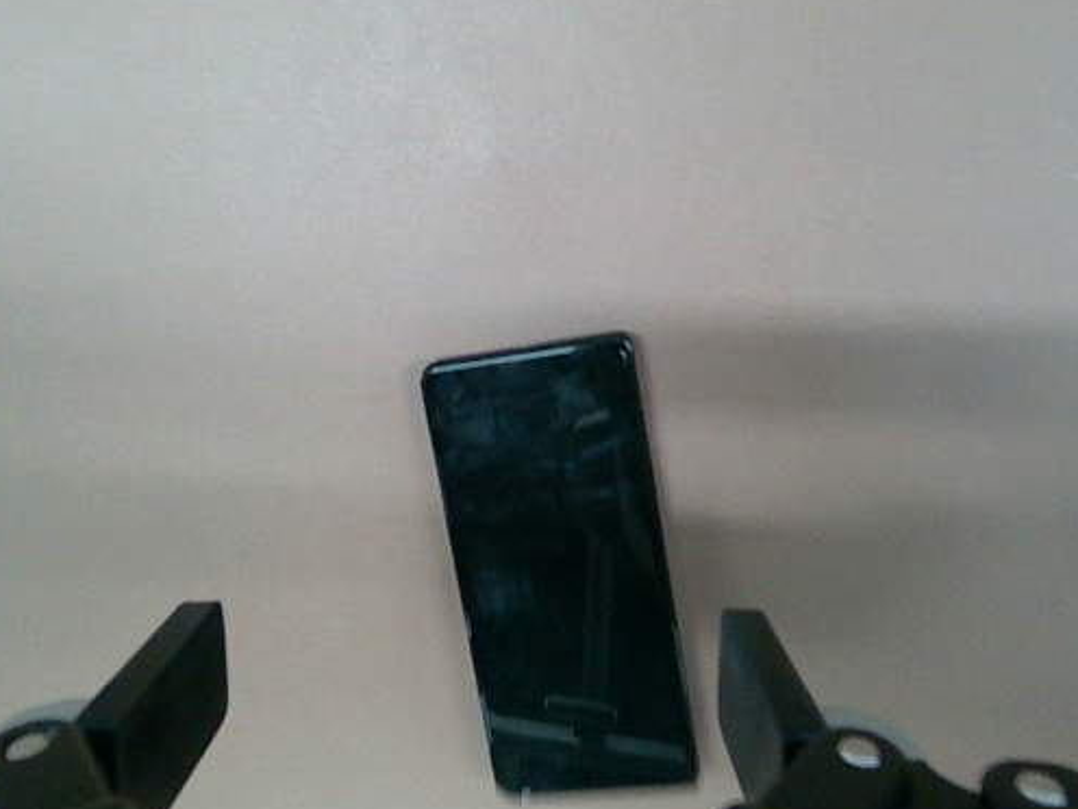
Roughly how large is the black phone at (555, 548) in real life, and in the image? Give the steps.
Physical span ≈ 15.8 cm
Endpoints: (524, 348), (593, 786)
Span in pixels = sqrt((593 - 524)^2 + (786 - 348)^2) = 443 px
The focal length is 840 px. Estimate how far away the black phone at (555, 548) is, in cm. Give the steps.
Distance = focal length * physical span / span in pixels = 840 * 15.8 / 443 = 30.0 cm
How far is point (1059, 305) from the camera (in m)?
0.263
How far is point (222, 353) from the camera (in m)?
0.300
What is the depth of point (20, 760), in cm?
10.2
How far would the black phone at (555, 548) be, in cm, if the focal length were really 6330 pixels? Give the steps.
Distance = focal length * physical span / span in pixels = 6330 * 15.8 / 443 = 225.8 cm
